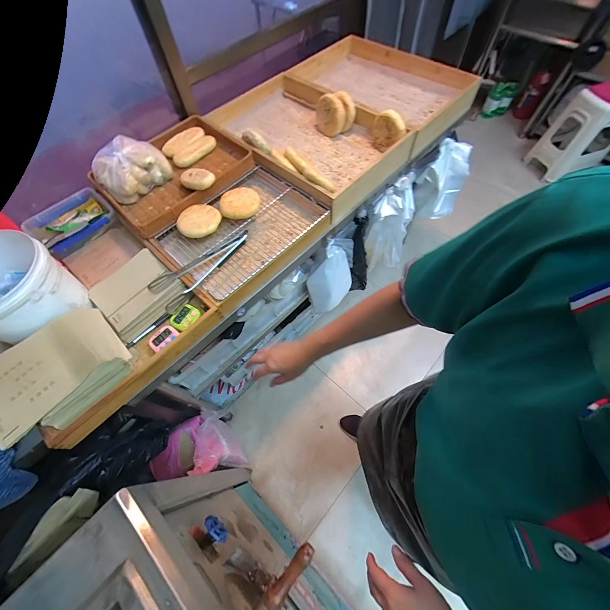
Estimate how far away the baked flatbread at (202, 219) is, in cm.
76.9
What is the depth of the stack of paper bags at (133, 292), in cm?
71.3
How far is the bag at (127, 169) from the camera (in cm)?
82.3
